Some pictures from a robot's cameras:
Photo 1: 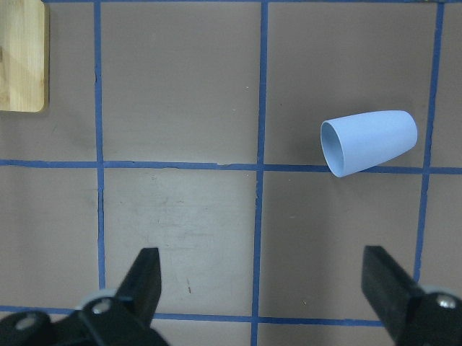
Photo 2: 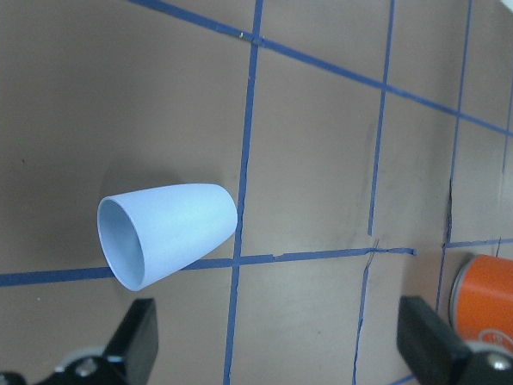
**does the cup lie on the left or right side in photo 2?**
Left

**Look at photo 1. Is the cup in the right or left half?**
Right

